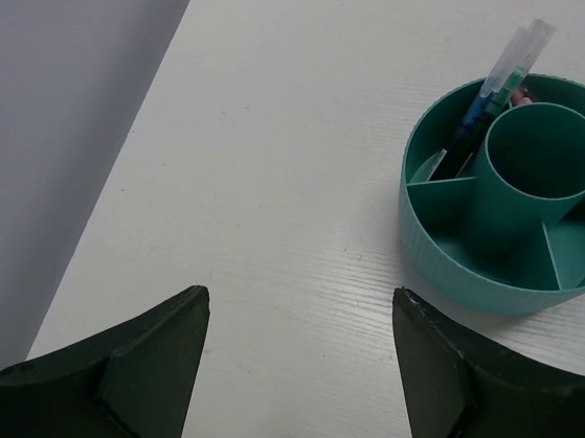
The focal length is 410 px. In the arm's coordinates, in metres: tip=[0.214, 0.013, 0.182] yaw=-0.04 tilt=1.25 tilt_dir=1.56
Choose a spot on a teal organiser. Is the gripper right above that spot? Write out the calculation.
Teal organiser: pixel (549, 213)
Spot straight below the gripper: (329, 354)
Offset right in the image ~ 0.128 m
Offset up in the image ~ 0.060 m
Image right, in the arm's axes = (cos(yaw), sin(yaw)) = (cos(-0.04), sin(-0.04)) = (0.999, -0.040)
Image up, in the arm's axes = (-sin(yaw), cos(yaw)) = (0.040, 0.999)
Move = offset right * image right + offset up * image up = 0.128 * (0.999, -0.040) + 0.060 * (0.040, 0.999) = (0.130, 0.055) m
New position = tip + move = (0.214, 0.013) + (0.130, 0.055) = (0.344, 0.068) m
Length of the move = sqrt(0.130**2 + 0.055**2) = 0.141 m
Lined up (within 0.02 m)? 0.141 >= 0.02, so no
